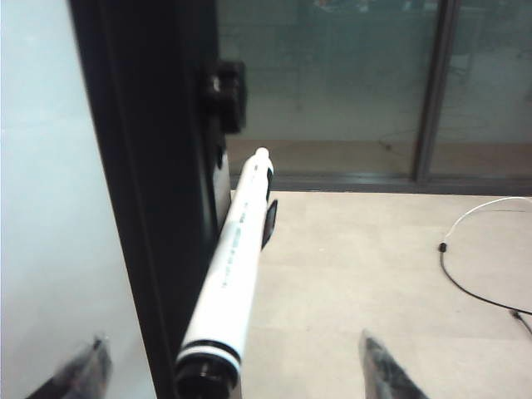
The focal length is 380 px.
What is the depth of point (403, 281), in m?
1.346
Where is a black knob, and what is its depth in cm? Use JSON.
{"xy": [226, 85], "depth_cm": 11.0}
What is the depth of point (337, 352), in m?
1.057
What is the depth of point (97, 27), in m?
0.096
